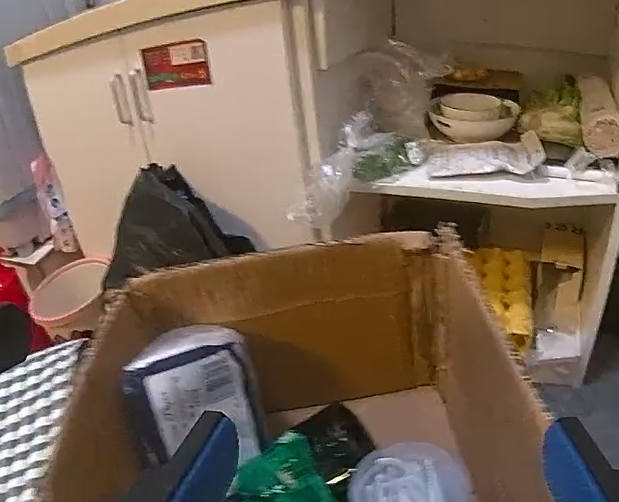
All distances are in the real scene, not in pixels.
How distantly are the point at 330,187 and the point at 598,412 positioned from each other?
2.278 ft

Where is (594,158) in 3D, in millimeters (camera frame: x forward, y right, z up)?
(672, 440, 154)

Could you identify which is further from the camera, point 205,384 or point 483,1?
point 483,1

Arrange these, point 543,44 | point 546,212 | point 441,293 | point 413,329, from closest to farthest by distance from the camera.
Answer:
point 441,293 < point 413,329 < point 543,44 < point 546,212

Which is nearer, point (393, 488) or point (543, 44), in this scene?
point (393, 488)

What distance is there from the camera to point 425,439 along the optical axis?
33.9 cm

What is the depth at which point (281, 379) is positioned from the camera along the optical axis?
0.367m

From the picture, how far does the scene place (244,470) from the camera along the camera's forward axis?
28.5 cm

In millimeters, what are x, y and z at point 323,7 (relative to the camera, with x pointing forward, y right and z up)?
(656, 8, 354)

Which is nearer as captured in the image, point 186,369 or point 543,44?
point 186,369

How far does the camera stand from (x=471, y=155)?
2.516 ft

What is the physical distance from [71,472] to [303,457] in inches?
6.06

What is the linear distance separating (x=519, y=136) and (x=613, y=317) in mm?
500

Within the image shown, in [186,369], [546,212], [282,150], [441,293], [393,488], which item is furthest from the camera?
[546,212]

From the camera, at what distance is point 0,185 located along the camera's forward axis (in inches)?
40.81

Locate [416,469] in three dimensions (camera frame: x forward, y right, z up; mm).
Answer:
(239, 54, -116)

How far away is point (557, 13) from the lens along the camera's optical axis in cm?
80.7

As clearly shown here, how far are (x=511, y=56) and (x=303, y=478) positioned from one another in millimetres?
922

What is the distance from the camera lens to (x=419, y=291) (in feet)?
1.072

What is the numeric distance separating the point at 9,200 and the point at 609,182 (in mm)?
1282

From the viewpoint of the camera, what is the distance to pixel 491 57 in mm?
922

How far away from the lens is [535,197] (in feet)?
2.218

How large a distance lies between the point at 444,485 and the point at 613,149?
63.8 centimetres
